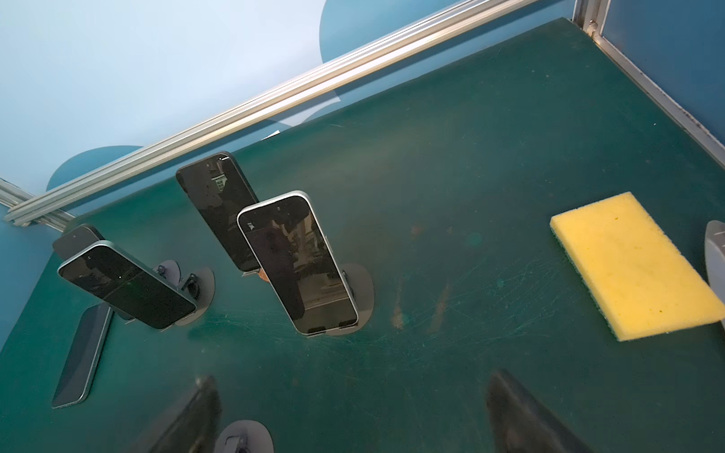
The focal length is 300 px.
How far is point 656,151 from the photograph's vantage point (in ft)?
1.104

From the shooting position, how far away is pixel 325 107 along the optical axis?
56.5cm

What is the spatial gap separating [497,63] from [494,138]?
5.74 inches

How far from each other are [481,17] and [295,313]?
1.470 ft

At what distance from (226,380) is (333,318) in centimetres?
17.9

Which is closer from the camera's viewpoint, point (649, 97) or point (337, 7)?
point (649, 97)

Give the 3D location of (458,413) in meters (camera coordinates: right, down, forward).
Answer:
(0.086, 0.158, 0.286)

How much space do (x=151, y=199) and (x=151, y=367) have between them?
1.189ft

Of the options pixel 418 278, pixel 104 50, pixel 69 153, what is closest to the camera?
pixel 418 278

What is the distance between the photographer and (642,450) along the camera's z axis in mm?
240

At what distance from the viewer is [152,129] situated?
572mm

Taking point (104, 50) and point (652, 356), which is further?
point (104, 50)

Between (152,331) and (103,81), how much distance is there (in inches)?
16.02

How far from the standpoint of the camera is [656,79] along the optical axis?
0.402 m

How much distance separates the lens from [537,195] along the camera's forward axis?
1.174 feet

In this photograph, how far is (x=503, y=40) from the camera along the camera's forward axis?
1.641 ft

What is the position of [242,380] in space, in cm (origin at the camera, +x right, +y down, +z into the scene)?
(-14.8, 17.5, 37.0)

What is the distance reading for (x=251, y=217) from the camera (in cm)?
26.3

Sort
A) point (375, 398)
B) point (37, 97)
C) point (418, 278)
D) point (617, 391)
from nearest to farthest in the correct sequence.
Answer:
point (617, 391) < point (375, 398) < point (418, 278) < point (37, 97)

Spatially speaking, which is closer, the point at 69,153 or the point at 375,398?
the point at 375,398

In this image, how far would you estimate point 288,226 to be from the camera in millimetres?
266

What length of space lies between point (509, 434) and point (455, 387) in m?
0.242

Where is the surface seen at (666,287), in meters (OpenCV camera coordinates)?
(0.246, 0.046, 0.261)
